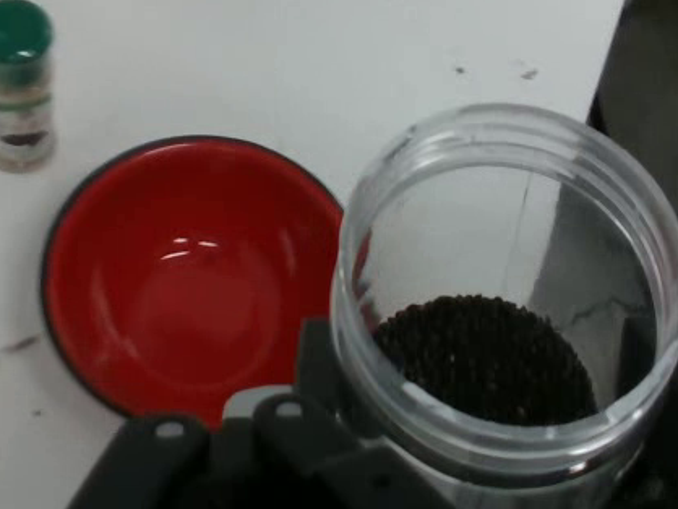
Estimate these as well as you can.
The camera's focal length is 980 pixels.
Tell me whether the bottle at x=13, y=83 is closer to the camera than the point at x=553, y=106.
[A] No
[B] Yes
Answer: B
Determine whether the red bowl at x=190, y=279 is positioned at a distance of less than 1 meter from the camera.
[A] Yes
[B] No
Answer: A
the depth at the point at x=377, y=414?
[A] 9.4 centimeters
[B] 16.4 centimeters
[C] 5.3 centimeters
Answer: B
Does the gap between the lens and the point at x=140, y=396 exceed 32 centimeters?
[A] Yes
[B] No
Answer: A
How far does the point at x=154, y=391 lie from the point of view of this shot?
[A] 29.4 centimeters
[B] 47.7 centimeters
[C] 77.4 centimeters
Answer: B
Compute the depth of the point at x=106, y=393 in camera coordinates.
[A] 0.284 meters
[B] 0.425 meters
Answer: B
